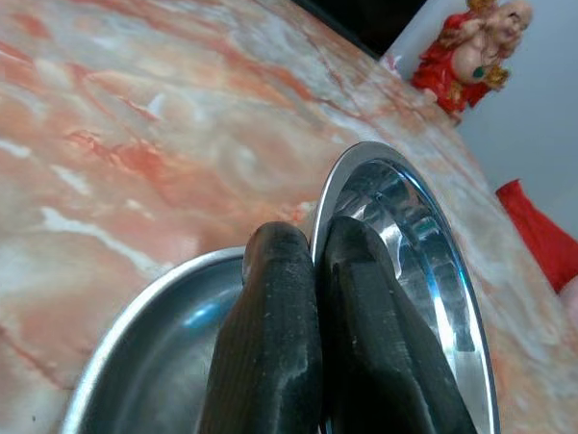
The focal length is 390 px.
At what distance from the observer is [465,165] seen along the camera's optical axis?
2.194 ft

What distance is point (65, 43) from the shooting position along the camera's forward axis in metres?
0.27

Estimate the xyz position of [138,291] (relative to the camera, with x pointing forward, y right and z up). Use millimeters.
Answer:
(179, -69, -34)

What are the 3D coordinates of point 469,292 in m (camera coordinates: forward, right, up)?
(0.196, 0.091, -0.038)

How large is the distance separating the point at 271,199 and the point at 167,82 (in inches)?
5.01

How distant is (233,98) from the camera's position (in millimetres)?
349

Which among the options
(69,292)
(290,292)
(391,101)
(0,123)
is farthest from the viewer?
(391,101)

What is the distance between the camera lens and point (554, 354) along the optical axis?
39.2 centimetres

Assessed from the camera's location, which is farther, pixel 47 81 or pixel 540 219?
pixel 540 219

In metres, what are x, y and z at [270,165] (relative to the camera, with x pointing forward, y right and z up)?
(0.312, -0.014, 0.041)

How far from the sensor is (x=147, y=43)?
0.33 meters

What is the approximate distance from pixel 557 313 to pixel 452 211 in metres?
0.17

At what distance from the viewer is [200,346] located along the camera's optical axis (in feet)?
0.54

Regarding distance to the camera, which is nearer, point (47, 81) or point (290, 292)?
point (290, 292)

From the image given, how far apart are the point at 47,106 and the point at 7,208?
8.0cm

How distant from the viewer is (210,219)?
0.23 m

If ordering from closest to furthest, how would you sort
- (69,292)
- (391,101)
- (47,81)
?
(69,292), (47,81), (391,101)

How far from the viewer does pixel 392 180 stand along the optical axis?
0.17 meters

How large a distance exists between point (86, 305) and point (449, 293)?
0.558ft

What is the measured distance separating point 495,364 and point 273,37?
1.509 ft

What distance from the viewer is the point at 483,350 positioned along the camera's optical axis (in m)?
0.19

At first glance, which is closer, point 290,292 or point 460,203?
point 290,292

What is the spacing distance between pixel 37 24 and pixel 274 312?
0.983ft
